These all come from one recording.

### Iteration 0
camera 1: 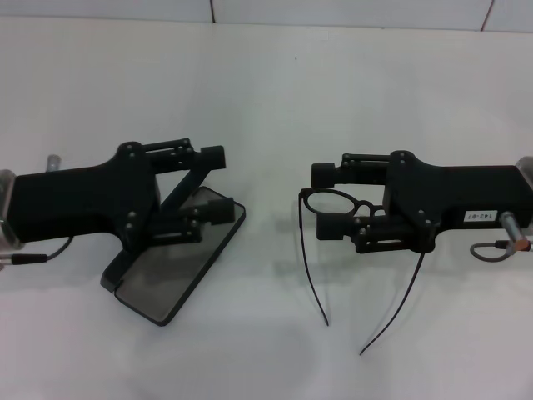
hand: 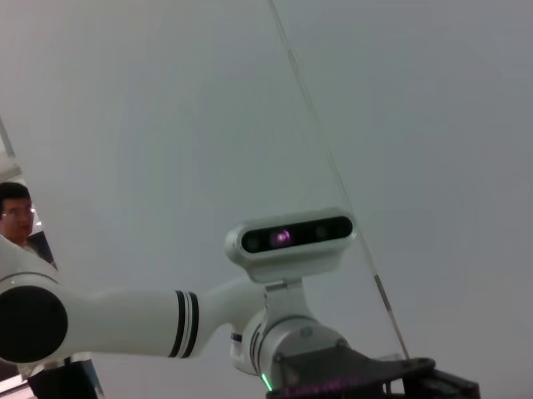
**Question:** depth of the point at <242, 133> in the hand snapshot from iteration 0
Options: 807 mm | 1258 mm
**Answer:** 807 mm

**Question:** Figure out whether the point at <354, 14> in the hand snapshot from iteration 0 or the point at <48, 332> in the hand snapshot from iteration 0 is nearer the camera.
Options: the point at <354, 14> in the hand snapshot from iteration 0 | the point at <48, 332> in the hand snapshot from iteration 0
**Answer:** the point at <48, 332> in the hand snapshot from iteration 0


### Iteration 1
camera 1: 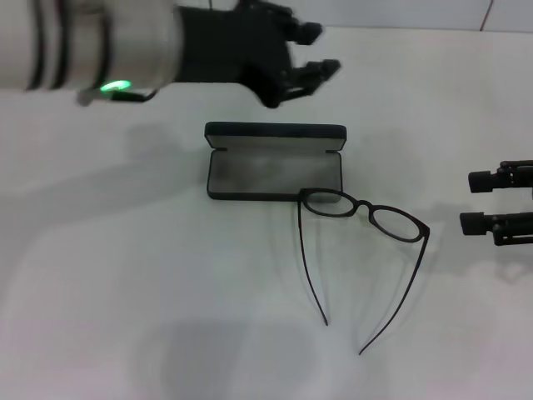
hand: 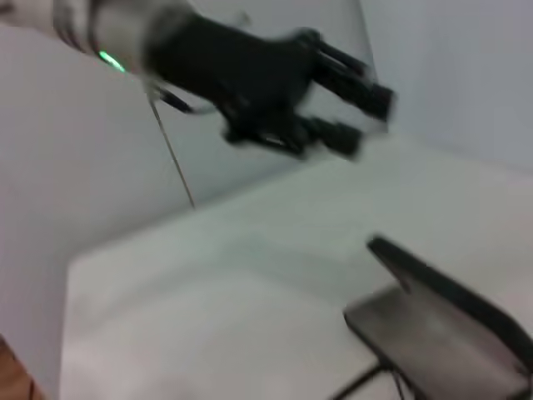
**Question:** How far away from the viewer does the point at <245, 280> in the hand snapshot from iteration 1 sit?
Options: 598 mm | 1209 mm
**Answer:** 598 mm

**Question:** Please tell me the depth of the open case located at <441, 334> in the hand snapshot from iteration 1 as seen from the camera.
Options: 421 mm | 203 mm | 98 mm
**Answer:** 421 mm

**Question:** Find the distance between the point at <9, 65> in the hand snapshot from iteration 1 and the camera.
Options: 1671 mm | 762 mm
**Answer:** 762 mm

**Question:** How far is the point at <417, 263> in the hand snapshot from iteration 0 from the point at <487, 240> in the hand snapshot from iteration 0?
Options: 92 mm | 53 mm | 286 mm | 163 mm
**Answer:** 92 mm

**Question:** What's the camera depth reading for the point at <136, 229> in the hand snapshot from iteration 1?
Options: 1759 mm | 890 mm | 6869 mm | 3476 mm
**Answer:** 890 mm

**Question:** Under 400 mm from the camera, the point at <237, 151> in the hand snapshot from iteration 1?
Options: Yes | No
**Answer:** No

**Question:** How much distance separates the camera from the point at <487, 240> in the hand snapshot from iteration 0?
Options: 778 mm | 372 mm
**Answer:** 778 mm

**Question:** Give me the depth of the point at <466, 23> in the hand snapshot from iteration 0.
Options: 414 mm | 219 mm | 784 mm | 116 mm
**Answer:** 784 mm

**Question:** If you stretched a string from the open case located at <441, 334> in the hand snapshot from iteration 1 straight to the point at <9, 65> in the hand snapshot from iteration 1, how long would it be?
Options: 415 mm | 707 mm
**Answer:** 707 mm

